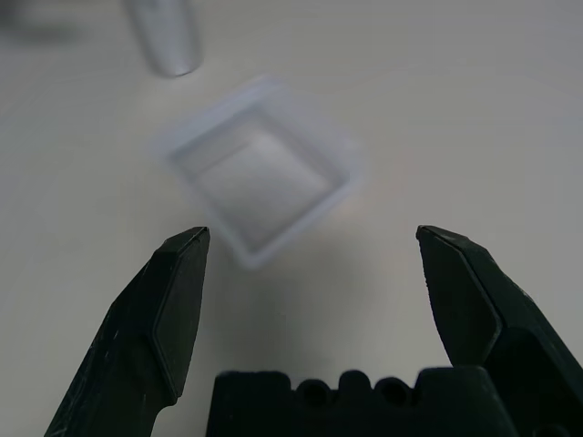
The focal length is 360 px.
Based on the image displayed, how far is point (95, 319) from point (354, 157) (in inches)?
8.04

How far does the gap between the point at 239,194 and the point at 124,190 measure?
0.085m

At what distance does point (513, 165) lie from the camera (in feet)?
0.856

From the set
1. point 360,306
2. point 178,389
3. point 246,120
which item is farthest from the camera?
point 246,120

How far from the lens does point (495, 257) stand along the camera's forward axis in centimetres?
22.4

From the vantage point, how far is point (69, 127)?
304 millimetres

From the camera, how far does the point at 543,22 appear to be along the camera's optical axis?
35.0 cm

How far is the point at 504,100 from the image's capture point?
0.297m

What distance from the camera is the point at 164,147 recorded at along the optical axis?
0.286 m

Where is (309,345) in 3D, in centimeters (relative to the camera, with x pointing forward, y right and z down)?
(19.8, 1.3, 7.1)

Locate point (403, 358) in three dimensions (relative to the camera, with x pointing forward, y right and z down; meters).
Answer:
(0.192, 0.063, 0.076)

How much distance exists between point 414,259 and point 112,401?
0.638 ft

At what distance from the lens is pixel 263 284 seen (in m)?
0.220

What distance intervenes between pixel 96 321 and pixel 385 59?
12.51 inches

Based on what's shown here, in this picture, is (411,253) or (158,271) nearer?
(158,271)

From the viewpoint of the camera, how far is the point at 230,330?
205 millimetres

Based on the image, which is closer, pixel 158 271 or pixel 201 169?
pixel 158 271

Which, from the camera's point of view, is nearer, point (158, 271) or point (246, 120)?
point (158, 271)

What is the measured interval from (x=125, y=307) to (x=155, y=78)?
30.9 cm

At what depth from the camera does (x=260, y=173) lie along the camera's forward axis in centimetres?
26.8

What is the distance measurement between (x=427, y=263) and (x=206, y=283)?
0.144m

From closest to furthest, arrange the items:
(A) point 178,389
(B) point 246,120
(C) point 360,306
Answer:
(A) point 178,389 < (C) point 360,306 < (B) point 246,120

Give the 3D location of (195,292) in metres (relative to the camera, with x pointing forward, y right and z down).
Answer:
(0.109, -0.028, 0.023)
